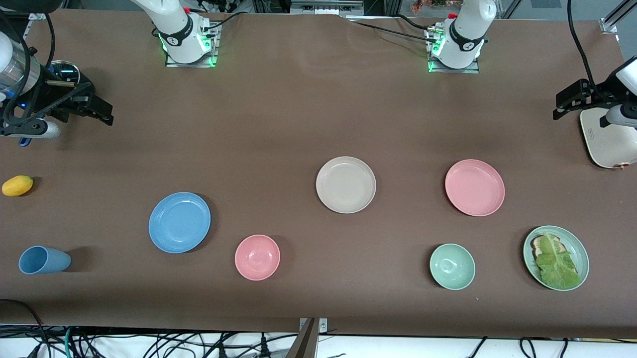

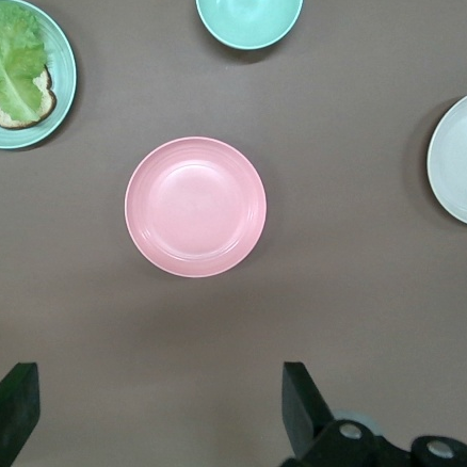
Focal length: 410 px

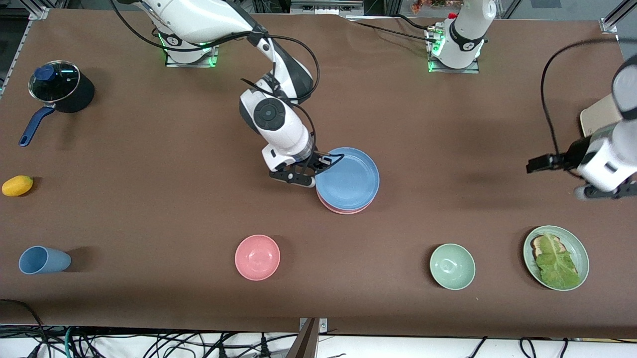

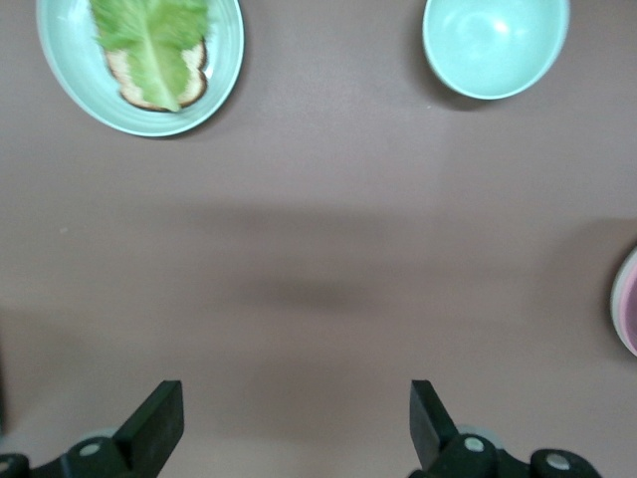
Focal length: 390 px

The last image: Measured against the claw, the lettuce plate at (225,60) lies left.
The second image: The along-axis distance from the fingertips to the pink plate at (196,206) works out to 43.4 centimetres.
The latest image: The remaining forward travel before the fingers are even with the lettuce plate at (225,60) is 25.6 centimetres.
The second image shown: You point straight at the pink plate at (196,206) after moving 2.2 centimetres right and 3.8 centimetres up.
